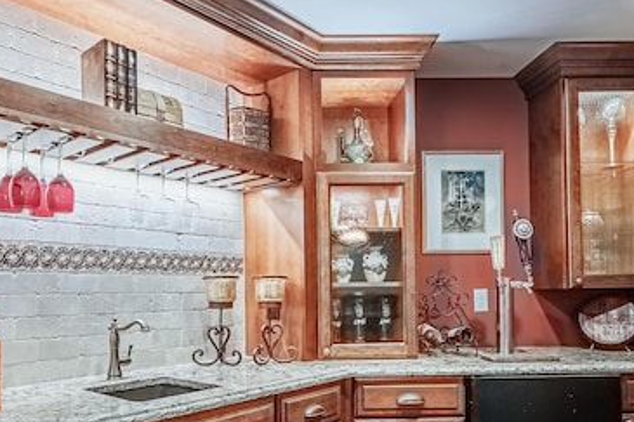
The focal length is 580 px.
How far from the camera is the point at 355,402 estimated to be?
2.43m

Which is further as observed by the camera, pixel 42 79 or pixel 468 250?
pixel 468 250

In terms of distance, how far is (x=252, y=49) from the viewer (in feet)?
8.41

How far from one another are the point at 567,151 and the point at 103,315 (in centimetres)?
236

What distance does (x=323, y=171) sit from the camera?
279 cm

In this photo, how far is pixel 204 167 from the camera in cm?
235

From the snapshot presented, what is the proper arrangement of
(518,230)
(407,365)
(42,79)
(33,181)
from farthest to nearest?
1. (518,230)
2. (407,365)
3. (42,79)
4. (33,181)

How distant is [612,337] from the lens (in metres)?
3.08

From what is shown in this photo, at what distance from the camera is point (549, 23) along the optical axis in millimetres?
2818

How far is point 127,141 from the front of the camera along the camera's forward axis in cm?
194

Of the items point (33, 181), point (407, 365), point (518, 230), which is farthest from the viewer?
point (518, 230)

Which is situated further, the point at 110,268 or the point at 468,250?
the point at 468,250

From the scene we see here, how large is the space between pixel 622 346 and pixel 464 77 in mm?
1647

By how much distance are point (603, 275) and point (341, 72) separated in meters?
1.65

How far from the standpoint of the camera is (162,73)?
255cm

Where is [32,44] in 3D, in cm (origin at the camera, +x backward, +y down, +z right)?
(-204, -59, -101)

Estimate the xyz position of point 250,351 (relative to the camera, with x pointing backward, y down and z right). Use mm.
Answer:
(-2740, 682, -322)

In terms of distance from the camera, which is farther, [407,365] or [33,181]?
[407,365]

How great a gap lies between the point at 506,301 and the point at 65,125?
7.08 ft

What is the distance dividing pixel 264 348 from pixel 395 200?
0.95 m

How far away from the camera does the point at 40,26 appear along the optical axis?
6.80 ft

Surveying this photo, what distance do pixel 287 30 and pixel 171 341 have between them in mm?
1433

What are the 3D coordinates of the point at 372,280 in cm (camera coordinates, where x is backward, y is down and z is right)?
(-287, 35, 27)
